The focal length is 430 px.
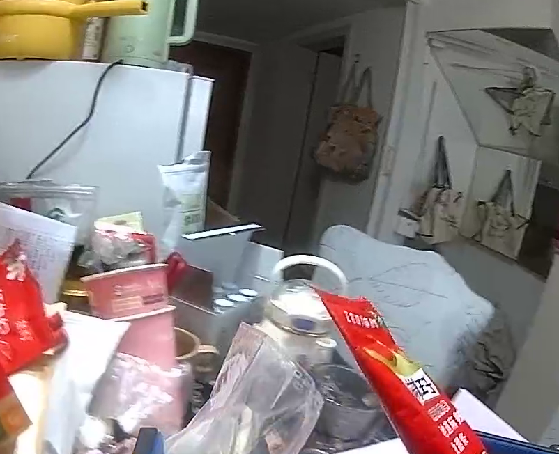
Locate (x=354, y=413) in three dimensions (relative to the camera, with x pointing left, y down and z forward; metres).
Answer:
(-0.077, 0.173, 0.376)

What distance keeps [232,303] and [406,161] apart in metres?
1.65

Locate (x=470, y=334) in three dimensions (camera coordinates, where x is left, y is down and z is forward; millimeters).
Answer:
(-274, 134, 549)

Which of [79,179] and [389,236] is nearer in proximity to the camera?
[79,179]

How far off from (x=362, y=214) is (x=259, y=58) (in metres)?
2.22

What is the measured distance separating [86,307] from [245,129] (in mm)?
3633

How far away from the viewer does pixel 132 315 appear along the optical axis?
0.37 metres

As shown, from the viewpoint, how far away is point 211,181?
3980 mm

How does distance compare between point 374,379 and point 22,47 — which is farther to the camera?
point 22,47

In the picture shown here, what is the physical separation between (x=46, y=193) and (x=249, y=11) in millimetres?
2834

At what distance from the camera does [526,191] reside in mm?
2439

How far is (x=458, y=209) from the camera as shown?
2240 millimetres

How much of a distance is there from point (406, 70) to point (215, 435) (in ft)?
6.89

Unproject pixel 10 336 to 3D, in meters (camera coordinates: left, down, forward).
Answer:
(0.247, 0.092, 0.329)

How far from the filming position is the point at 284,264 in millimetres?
508

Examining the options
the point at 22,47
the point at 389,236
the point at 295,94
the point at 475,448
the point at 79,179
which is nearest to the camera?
the point at 475,448

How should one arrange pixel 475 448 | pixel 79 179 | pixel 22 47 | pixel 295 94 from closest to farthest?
pixel 475 448 → pixel 22 47 → pixel 79 179 → pixel 295 94

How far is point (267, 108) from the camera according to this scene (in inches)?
144.22

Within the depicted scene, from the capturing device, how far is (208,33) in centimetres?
362.0

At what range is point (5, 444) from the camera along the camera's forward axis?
0.23 meters

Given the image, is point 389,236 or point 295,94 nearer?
point 389,236

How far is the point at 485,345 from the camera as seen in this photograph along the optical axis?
6.196 ft

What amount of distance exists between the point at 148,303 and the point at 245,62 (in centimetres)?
380.4
